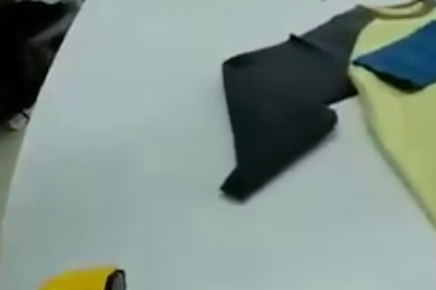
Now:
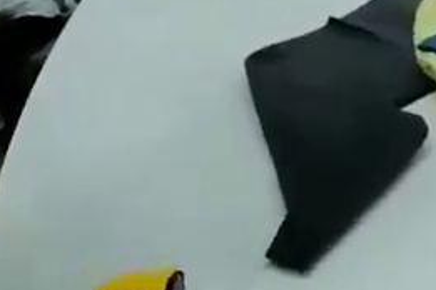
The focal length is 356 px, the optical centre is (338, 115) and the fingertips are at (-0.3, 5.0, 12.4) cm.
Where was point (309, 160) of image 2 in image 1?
[258, 145]
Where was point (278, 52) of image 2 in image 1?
[249, 60]
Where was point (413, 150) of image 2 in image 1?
[322, 136]
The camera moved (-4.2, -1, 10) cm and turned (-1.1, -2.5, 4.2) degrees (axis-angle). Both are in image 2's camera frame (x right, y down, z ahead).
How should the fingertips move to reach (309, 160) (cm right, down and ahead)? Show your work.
In image 1: (258, 145)
Lens distortion: too large to triangulate
Depth ≈ 21.5 cm
Right of the camera = (x - centre x) · depth / focal length = (309 - 338) · 21.5 / 356 = -1.8 cm
Down from the camera = (y - centre y) · depth / focal length = (160 - 115) · 21.5 / 356 = 2.7 cm
From the fingertips = (right, down, depth) - fingertips = (-1.8, 2.7, 21.5) - (-0.3, 5.0, 12.4) = (-1.5, -2.3, 9.1) cm
Would closing now pinch that exact spot? no
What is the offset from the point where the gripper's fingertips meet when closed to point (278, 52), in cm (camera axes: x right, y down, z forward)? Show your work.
In image 1: (249, 60)
Lens distortion: too large to triangulate
Depth ≈ 31.3 cm
Right of the camera ≈ -5.5 cm
Down from the camera ≈ -5.7 cm
From the fingertips = (right, down, depth) - fingertips = (-5.5, -5.7, 31.3) - (-0.3, 5.0, 12.4) = (-5.2, -10.7, 18.9) cm
Would closing now pinch that exact spot? no
